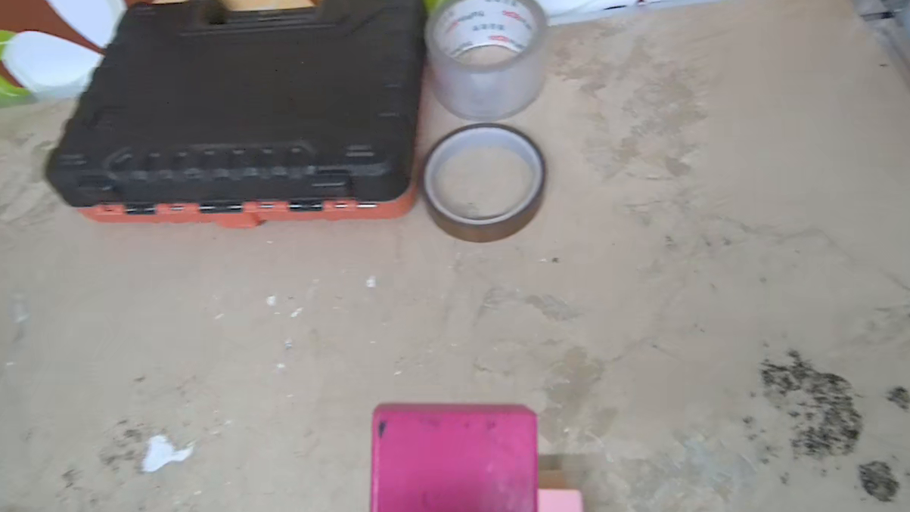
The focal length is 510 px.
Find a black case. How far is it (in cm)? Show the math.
Position in the image: (235, 103)
Edge pixels: (68, 119), (421, 99)
Apparent size = sqrt((421 - 68)^2 + (119 - 99)^2) = 354 px
True size: about 26.7 cm
Distance from the camera = focal length * true size / apparent size = 510 * 26.7 / 354 = 38.5 cm
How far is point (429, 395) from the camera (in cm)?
31.5
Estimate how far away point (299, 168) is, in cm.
33.5
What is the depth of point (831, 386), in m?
0.292
